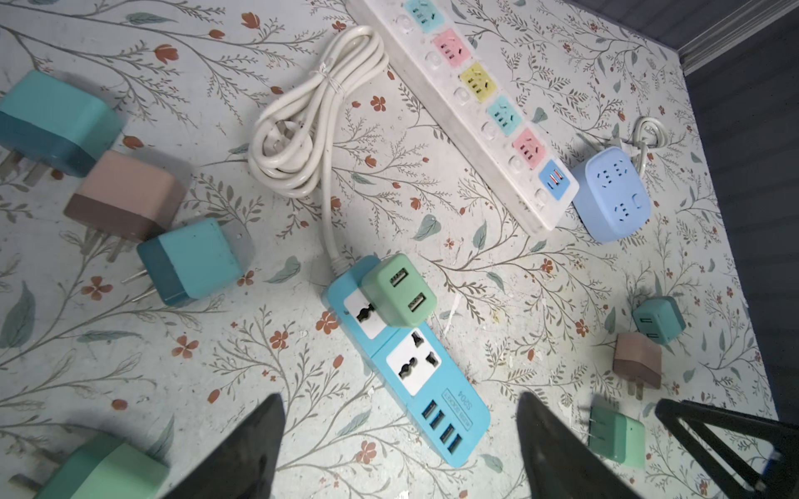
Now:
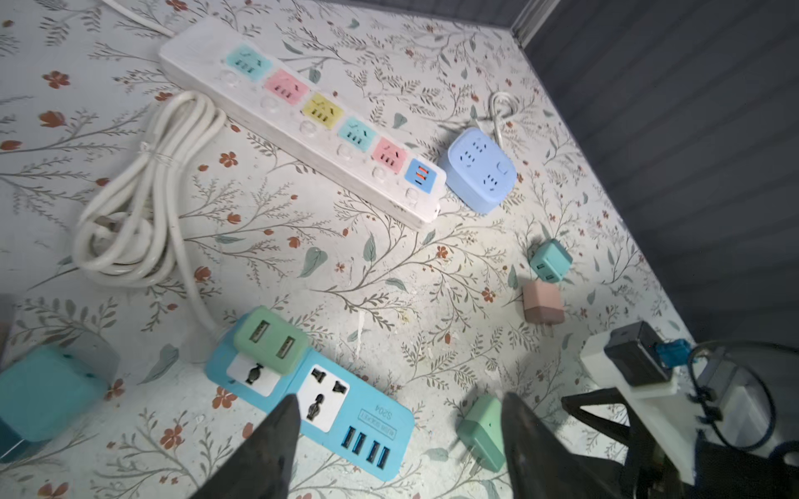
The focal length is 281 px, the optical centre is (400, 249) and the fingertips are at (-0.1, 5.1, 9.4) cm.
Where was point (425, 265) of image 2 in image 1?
[527, 272]
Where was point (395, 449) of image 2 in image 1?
[467, 440]
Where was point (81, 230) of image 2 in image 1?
[260, 127]
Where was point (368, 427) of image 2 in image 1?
[448, 408]
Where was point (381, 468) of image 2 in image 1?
[451, 452]
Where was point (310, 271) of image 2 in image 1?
[423, 237]
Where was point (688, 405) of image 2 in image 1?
out of view
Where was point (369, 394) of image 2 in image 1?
[456, 377]
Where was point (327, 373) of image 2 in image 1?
[425, 341]
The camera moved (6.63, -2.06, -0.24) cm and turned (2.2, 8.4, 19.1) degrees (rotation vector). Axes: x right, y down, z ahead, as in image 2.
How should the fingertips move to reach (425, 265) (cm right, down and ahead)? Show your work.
Match in image 1: (527, 272)
Lens distortion: small
Corrected for the turn = (527, 272) rotated by (-2.2, -8.4, -19.1) degrees = (483, 247)
Shift in x = 483 − 425 = 58 px
Pixels from centre = 483 − 400 = 83 px
Depth = (focal length × move right − pixels from centre × move ahead) / shift = (281 × 6.63 − 83 × (-0.24)) / 58 = (1863.03 − (-19.92)) / 58 = 1882.95 / 58 = 32.5 cm
Right of the camera = (x − centre x) × depth / focal length = (425 − 400) × 32.5 / 281 = 2.9 cm
Down from the camera = (y − centre y) × depth / focal length = (265 − 249) × 32.5 / 281 = 1.9 cm
Offset = (right, down, depth) − fingertips = (2.9, 1.9, 32.5) − (-0.1, 5.1, 9.4) = (3.0, -3.2, 23.1) cm
Would closing now pinch that exact spot? no
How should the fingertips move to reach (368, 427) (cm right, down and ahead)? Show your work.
Match in image 1: (448, 408)
Lens distortion: small
Corrected for the turn = (448, 408) rotated by (-2.2, -8.4, -19.1) degrees = (458, 400)
Shift in x = 458 − 368 = 90 px
Pixels from centre = 458 − 400 = 58 px
Depth = (focal length × move right − pixels from centre × move ahead) / shift = (281 × 6.63 − 58 × (-0.24)) / 90 = (1863.03 − (-13.92)) / 90 = 1876.95 / 90 = 20.9 cm
Right of the camera ≈ -2.3 cm
Down from the camera ≈ 12.5 cm
Offset = (right, down, depth) − fingertips = (-2.3, 12.5, 20.9) − (-0.1, 5.1, 9.4) = (-2.2, 7.4, 11.5) cm
Would closing now pinch that exact spot? no
